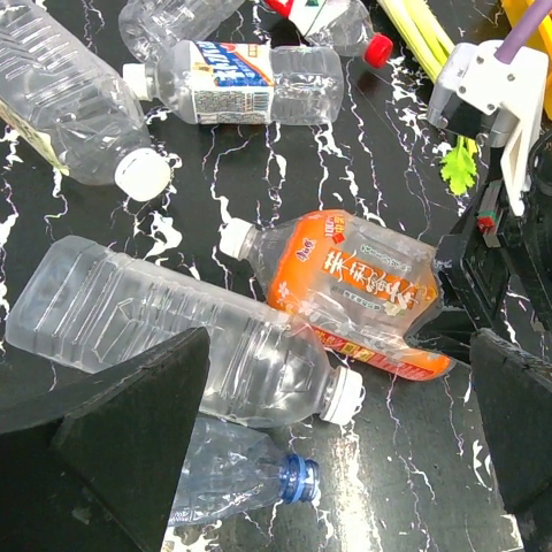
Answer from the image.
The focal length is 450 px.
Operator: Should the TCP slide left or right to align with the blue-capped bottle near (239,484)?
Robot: Left
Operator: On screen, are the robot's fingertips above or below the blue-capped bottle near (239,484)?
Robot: Above
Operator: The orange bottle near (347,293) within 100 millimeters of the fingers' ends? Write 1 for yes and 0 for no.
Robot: 0
